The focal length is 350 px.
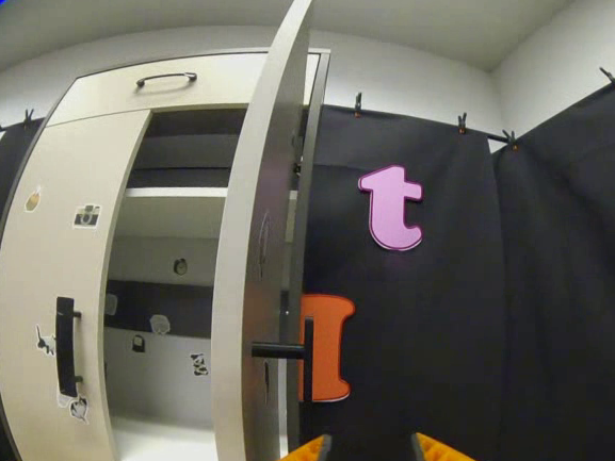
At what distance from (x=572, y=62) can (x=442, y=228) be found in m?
1.414

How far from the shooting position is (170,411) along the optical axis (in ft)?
2.211

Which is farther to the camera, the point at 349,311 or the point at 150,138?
the point at 349,311

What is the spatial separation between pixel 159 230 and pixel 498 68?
2.486m

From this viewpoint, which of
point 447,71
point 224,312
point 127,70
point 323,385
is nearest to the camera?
point 224,312

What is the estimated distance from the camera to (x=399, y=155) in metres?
1.141

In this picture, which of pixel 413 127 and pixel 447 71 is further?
pixel 447 71

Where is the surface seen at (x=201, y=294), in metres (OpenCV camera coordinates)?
(-0.255, 0.163, 0.776)

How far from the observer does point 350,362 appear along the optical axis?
911 millimetres

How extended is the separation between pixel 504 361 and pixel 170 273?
106.0 centimetres

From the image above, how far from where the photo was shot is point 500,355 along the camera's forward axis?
91.0 cm

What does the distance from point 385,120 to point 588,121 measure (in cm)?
71.3

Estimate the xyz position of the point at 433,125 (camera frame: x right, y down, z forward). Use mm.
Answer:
(460, -478, 1203)

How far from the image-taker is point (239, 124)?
1.952 ft

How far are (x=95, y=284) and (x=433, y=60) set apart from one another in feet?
7.900

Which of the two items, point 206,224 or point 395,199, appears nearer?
point 206,224

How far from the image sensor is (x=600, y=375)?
543 millimetres

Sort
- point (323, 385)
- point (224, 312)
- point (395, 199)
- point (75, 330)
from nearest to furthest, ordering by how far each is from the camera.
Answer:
1. point (224, 312)
2. point (75, 330)
3. point (323, 385)
4. point (395, 199)

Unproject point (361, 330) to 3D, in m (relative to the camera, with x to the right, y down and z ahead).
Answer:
(0.154, 0.329, 0.944)

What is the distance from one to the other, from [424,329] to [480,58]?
2.260 m

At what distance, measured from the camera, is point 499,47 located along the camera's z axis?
5.961ft

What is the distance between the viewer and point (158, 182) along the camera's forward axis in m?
0.812

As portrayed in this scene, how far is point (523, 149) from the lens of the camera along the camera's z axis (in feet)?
3.566
